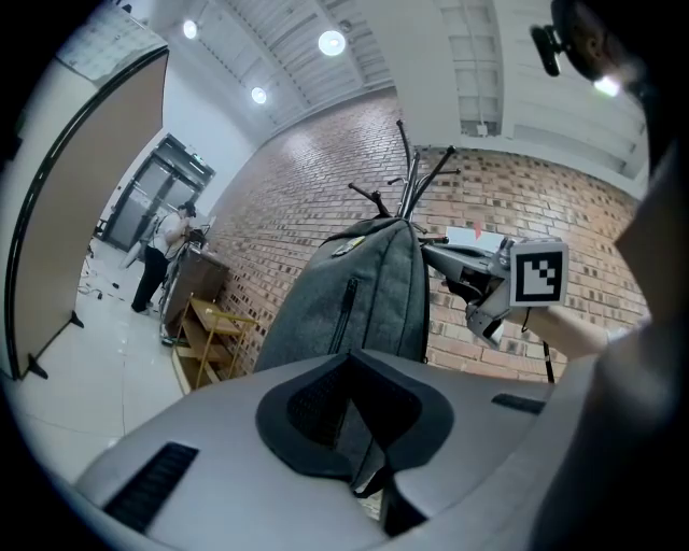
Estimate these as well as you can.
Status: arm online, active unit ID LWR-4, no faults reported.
- Given point (449,174) and the whole bag located at (354,302), return the one farther from the camera. Tell me briefly.
- That would be point (449,174).
- Using depth, how far is point (290,203) from point (346,330)? Use cm. Tell me briefly.
- Estimated: 158.8 centimeters.
- I'd like the distance from the camera to point (240,290). Use cm. Tell me briefly.
- It's roughly 132.3 centimeters from the lens.
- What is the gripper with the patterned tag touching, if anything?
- It seems to be at the backpack's upper side.
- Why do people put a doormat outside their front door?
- They use it to wipe dirt off their shoes before going inside.
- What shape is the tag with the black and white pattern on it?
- The patterned tag is square.
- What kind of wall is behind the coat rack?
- It is a brick wall inside a room.
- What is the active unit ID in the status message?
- LWR-4
- how far apart point (459,350) and the whole bag located at (354,302)
Use cm. Tell me briefly.
- Just about 60.2 centimeters.
